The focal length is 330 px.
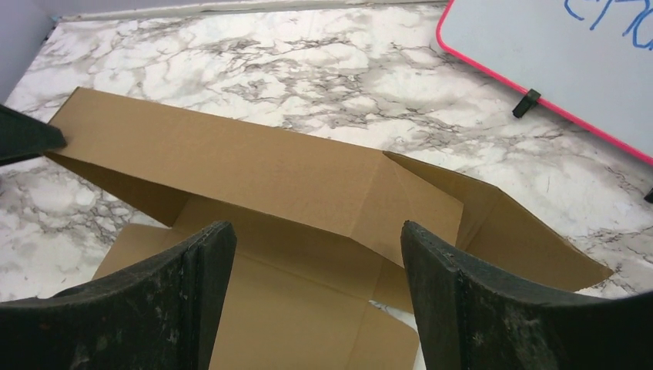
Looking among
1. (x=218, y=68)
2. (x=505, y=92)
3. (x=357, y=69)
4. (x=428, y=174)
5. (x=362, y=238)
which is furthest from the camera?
(x=218, y=68)

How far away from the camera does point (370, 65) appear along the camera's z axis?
468 mm

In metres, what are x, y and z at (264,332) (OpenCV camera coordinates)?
(-0.065, 0.147, 0.337)

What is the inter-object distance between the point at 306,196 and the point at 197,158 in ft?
0.26

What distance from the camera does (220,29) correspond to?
0.56 meters

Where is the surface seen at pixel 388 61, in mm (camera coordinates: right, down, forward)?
(84, -176, 467)

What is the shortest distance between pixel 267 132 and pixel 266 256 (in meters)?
0.19

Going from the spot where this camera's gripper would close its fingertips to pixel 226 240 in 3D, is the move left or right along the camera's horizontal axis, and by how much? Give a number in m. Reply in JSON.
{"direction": "left", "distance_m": 0.037}

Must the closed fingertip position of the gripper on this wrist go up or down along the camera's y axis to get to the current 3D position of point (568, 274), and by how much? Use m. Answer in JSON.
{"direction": "down", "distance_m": 0.038}

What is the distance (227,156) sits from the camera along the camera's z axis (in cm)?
21.3

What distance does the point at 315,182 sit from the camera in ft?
0.65

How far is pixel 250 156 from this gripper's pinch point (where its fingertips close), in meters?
0.09

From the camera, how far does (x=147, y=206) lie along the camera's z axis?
35.8 centimetres

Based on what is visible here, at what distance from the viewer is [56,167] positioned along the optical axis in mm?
481

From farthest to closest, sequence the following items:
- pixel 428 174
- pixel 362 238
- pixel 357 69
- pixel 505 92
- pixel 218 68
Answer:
pixel 218 68 > pixel 357 69 > pixel 505 92 > pixel 428 174 > pixel 362 238

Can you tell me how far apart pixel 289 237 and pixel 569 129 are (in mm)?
342

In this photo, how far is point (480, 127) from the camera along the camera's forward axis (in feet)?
1.31

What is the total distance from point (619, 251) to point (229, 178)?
0.36 m

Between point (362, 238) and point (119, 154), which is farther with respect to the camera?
point (119, 154)

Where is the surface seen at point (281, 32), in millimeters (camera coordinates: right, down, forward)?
(-75, -244, 527)

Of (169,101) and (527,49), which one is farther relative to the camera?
(169,101)

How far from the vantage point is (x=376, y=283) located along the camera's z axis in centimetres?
34.0

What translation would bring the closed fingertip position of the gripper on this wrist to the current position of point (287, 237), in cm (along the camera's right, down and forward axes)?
(-4.1, 3.8, 22.8)

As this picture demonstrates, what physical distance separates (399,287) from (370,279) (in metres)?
0.03

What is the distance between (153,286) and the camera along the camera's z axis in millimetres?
82

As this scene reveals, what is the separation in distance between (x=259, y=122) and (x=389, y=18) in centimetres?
25.4
